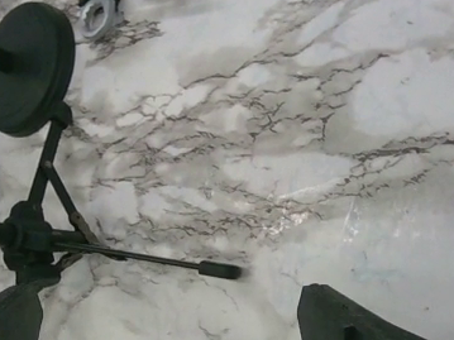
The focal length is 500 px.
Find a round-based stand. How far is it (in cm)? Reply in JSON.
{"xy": [36, 32], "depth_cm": 38.4}
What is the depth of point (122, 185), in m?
0.336
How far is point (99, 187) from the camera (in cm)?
34.9
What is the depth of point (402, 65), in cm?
23.6
